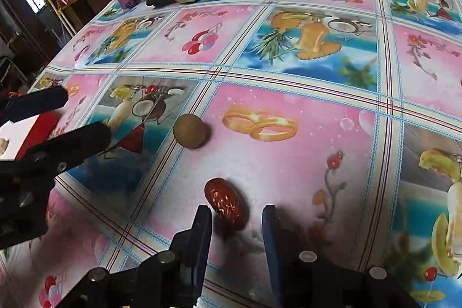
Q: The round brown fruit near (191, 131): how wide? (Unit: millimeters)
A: Around 23 millimeters.
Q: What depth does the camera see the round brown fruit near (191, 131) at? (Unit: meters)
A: Around 0.146 meters.
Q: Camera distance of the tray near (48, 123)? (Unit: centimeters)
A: Around 22.2 centimeters.
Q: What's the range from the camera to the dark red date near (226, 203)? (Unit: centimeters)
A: Around 12.3 centimeters.
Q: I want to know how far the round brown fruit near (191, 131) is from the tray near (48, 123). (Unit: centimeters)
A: Around 22.0 centimeters.
